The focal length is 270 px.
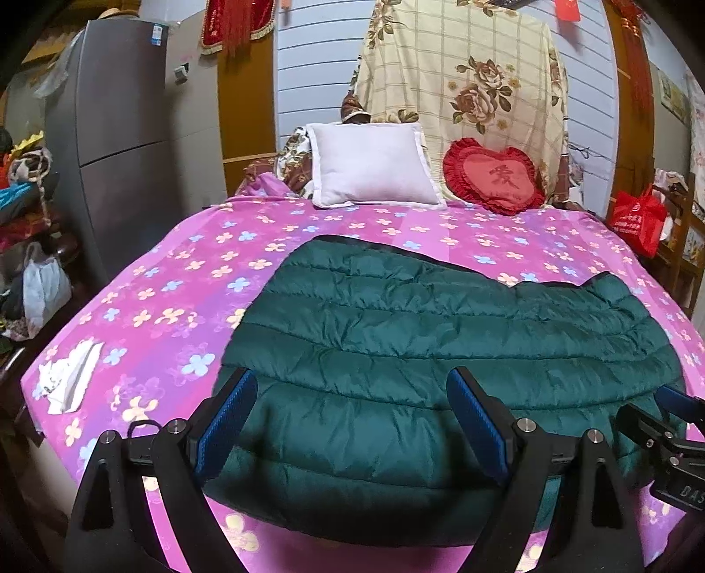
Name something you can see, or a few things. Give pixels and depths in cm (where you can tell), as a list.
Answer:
- red bag [638,220]
- grey fridge [128,132]
- white pillow [375,169]: 76.9 cm
- red heart-shaped cushion [493,174]: 89.2 cm
- crumpled white paper [71,378]
- pink flowered bed sheet [185,273]: 44.9 cm

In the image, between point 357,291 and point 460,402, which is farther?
point 357,291

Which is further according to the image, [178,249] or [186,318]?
[178,249]

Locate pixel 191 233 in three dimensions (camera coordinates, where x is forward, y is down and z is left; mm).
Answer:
(590, -159, 409)

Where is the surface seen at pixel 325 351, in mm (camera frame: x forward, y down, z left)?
(176, 37, 18)

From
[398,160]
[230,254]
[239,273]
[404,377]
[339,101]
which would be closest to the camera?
[404,377]

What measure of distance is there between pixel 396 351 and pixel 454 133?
3.558 feet

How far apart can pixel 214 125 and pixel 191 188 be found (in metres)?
0.430

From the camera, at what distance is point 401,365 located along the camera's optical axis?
16.3 centimetres

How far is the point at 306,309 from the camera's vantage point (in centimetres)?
20.7

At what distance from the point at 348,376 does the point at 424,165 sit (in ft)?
2.863

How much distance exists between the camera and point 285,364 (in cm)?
16.4

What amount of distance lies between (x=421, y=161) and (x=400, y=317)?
819 millimetres

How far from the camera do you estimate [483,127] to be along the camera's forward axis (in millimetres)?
869

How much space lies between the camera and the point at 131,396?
0.711ft

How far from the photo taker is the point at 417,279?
24.3 centimetres

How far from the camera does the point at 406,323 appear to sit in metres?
0.190

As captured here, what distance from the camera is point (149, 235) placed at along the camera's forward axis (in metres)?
1.037
